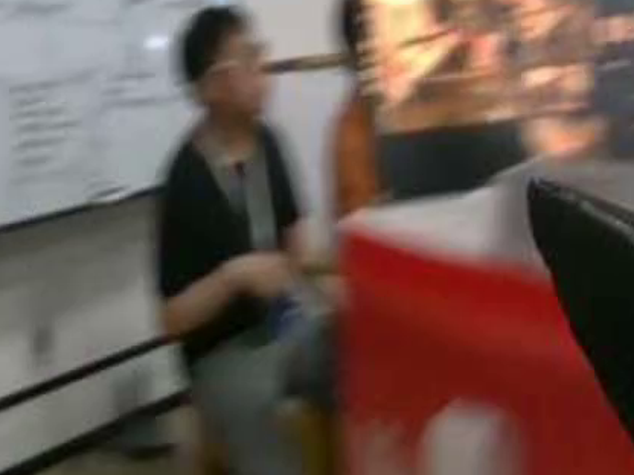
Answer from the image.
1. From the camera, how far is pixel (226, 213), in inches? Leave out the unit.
69.7
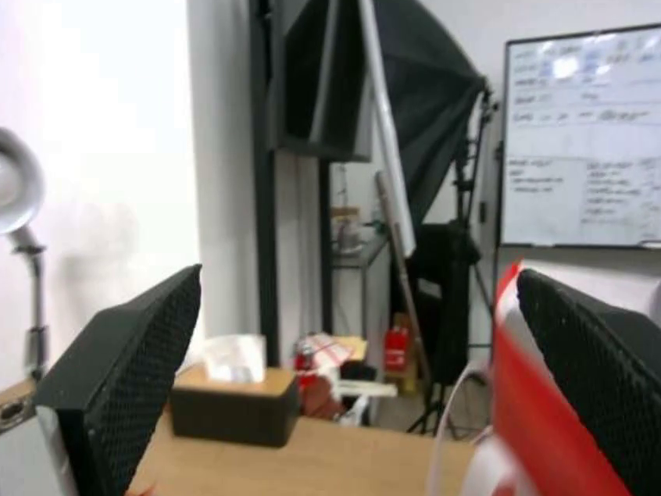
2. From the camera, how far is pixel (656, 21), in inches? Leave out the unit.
81.3
